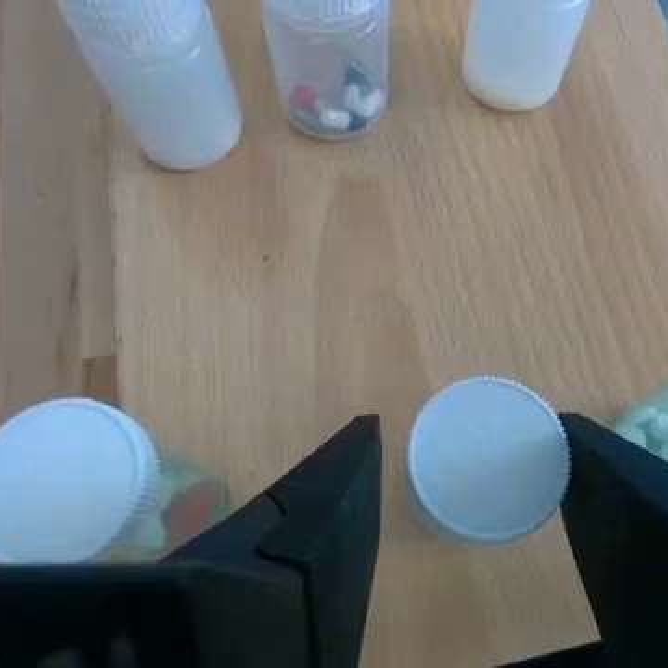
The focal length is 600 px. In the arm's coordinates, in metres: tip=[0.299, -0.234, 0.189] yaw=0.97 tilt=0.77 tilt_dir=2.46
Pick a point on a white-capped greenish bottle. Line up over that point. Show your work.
White-capped greenish bottle: pixel (487, 457)
Going straight down, the gripper lands at: (478, 436)
Offset right in the picture ≈ 0.000 m
Offset up in the picture ≈ -0.006 m
Picture right, in the arm's axes = (cos(yaw), sin(yaw)) = (cos(0.97), sin(0.97)) = (0.565, 0.825)
Picture up, in the arm's axes = (-sin(yaw), cos(yaw)) = (-0.825, 0.565)
Move = offset right × picture right + offset up × picture up = 0.000 × (0.565, 0.825) + (-0.006) × (-0.825, 0.565) = (0.005, -0.003) m
Target = tip + move = (0.299, -0.234) + (0.005, -0.003) = (0.304, -0.237) m
Length of the move = √(0.005² + (-0.003)²) = 0.006 m
Lined up before moving (within 0.02 m)? 0.006 < 0.02, so yes
